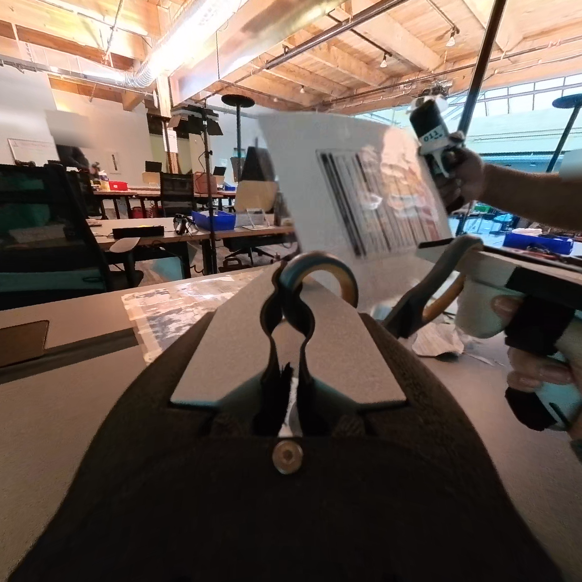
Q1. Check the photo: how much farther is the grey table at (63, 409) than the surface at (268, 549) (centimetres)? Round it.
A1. 18 cm.

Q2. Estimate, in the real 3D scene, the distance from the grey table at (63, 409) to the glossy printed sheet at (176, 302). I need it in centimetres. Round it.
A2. 21 cm.

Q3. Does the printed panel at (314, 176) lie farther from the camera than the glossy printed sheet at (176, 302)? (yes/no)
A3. No.

